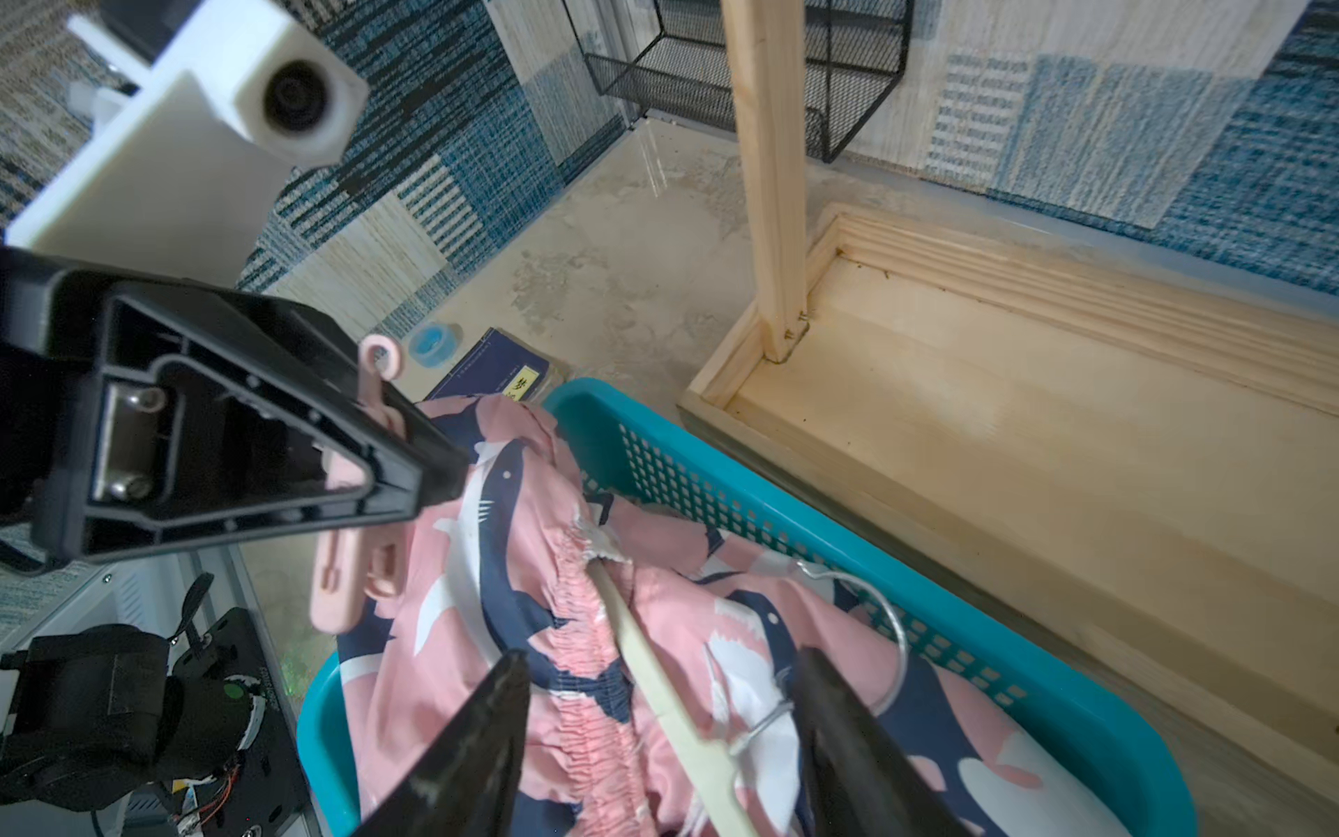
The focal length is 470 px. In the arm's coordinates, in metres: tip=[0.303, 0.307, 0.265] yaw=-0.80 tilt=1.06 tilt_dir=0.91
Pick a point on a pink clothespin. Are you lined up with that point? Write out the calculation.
Pink clothespin: pixel (338, 579)
Going straight down, the gripper lands at: (733, 714)
Gap right in the picture ≈ -0.099 m
Gap up in the picture ≈ 0.027 m
Picture right, in the arm's axes = (cos(yaw), sin(yaw)) = (cos(-0.80), sin(-0.80)) = (0.697, -0.717)
Picture up, in the arm's axes = (-sin(yaw), cos(yaw)) = (0.717, 0.697)
Move = gap right * picture right + gap up * picture up = -0.099 * (0.697, -0.717) + 0.027 * (0.717, 0.697) = (-0.050, 0.090) m
Goal = tip + move = (0.303, 0.307) + (-0.050, 0.090) = (0.253, 0.397) m
Distance to move = sqrt((-0.050)^2 + 0.090^2) = 0.103 m
Lined up (within 0.02 m)? 0.103 >= 0.02, so no
